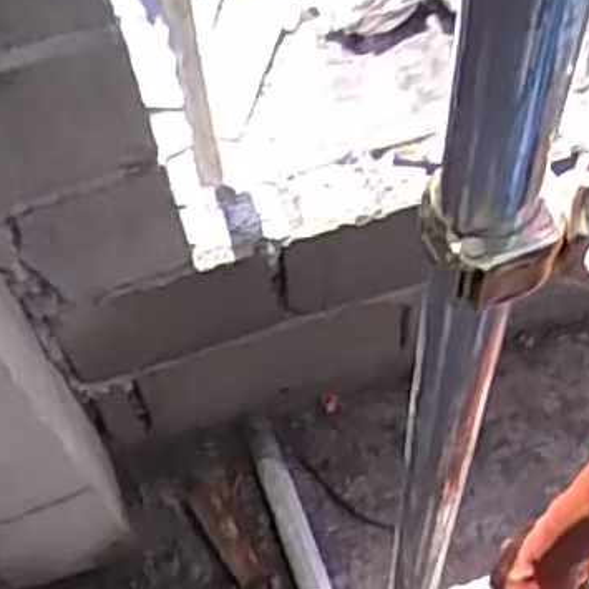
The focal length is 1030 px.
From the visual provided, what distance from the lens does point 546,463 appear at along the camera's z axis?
163.4 centimetres

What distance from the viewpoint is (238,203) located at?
1.359 metres

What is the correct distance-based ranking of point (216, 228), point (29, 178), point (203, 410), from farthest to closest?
point (203, 410) > point (216, 228) > point (29, 178)

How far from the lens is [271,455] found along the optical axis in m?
1.633

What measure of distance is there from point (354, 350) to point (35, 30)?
2.680ft

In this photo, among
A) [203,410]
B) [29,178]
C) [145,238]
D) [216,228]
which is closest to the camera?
[29,178]

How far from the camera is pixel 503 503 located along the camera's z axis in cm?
163.0

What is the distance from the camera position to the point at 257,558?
1.540 metres

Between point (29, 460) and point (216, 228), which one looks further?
point (216, 228)

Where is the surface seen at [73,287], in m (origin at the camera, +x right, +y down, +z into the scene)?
(-0.264, -0.007, 1.249)

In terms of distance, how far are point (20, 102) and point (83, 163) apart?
0.375 ft

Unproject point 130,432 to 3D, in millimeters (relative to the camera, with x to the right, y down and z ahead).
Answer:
(-250, 210, 1565)

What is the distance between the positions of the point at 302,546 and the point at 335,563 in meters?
0.100

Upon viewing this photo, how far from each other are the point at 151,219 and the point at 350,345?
1.625ft

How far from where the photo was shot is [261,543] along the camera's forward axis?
1551 millimetres

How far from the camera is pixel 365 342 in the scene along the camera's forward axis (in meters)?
1.608

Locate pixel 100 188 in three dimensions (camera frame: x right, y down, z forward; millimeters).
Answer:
(-208, -113, 1123)

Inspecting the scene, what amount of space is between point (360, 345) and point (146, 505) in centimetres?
42.6

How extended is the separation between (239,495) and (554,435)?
521 mm

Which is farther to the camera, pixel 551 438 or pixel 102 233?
pixel 551 438

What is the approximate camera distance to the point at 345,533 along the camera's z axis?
160.1 centimetres

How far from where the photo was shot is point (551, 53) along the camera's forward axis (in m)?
0.372
